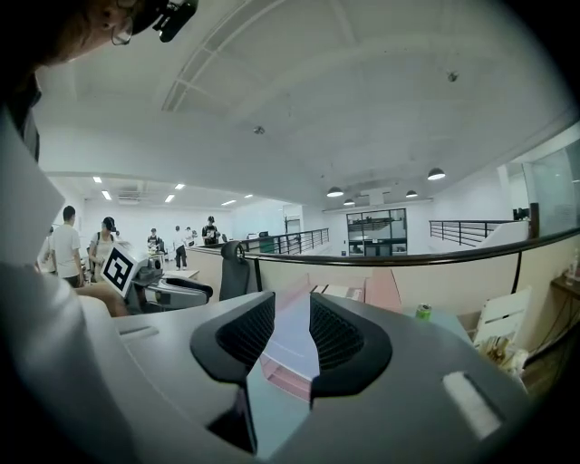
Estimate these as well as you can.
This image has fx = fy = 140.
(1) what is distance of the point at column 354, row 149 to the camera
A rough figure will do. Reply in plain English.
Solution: The z-distance from the camera to the point at column 354, row 149 is 11 feet.
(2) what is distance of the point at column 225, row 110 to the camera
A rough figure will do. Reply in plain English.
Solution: The z-distance from the camera to the point at column 225, row 110 is 6 feet.
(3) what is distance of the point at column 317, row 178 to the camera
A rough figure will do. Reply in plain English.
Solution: The z-distance from the camera to the point at column 317, row 178 is 16 feet.
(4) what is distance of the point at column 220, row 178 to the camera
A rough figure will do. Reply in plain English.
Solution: The z-distance from the camera to the point at column 220, row 178 is 8 feet.
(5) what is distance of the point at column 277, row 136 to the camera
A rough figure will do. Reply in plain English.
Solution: The z-distance from the camera to the point at column 277, row 136 is 9 feet.
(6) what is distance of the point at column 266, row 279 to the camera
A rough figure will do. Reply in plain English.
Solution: The z-distance from the camera to the point at column 266, row 279 is 3 feet.
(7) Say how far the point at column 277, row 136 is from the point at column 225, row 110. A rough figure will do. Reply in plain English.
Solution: As the crow flies, the point at column 277, row 136 to the point at column 225, row 110 is 4 feet.
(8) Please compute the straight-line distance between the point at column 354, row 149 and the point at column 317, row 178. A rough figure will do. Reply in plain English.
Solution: Going straight from the point at column 354, row 149 to the point at column 317, row 178 covers 6 feet.
